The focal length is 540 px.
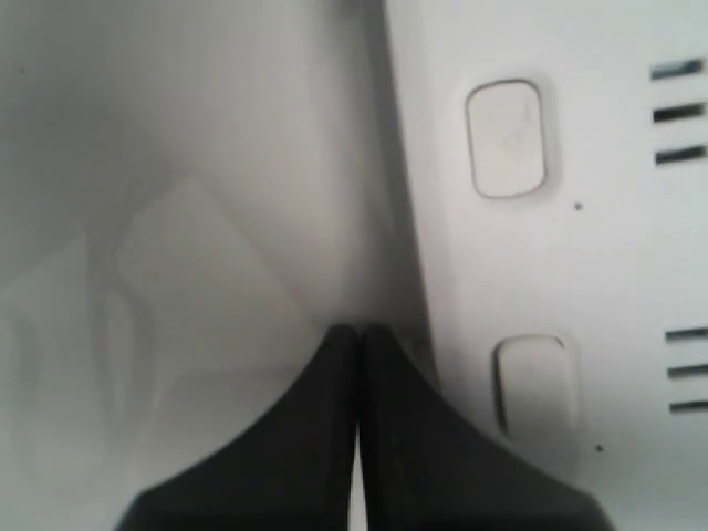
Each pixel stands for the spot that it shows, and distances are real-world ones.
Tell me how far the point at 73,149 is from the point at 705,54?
0.11 m

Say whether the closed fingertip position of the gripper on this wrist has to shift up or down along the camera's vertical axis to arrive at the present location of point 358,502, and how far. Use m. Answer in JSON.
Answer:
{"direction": "down", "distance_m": 0.026}

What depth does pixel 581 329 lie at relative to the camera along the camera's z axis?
0.09 metres

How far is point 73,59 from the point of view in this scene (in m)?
0.10

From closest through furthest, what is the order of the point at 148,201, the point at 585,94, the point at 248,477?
1. the point at 248,477
2. the point at 585,94
3. the point at 148,201

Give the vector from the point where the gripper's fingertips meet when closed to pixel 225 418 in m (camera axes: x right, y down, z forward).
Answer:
(-0.030, 0.005, 0.002)

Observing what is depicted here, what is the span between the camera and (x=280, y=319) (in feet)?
0.37

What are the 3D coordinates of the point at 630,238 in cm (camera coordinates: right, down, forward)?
(4.5, -0.1, 8.9)

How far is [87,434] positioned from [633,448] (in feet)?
0.37

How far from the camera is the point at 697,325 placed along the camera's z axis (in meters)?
0.09

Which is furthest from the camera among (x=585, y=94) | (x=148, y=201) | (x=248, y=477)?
(x=148, y=201)

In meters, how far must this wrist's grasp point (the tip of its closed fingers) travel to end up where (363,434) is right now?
0.02

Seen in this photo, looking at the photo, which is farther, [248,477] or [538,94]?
[538,94]

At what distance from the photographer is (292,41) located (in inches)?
3.95

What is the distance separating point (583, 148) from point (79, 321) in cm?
10.3

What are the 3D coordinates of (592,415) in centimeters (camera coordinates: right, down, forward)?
(4.3, 3.1, 9.8)

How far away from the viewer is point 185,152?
0.10 m

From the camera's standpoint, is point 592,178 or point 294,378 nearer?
point 592,178

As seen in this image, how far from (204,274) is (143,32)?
0.05 meters

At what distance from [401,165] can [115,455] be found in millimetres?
92

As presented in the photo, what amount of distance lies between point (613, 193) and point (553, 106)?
0.02m

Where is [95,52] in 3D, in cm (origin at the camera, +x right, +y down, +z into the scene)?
(-4.7, -3.5, 10.0)

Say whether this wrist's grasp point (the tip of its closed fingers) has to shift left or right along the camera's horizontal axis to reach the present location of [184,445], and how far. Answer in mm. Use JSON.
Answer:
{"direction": "left", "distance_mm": 40}

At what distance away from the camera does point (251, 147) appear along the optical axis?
0.10m

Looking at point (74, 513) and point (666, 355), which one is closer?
point (666, 355)

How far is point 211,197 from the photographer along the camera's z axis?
107 mm

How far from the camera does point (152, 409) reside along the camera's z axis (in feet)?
0.40
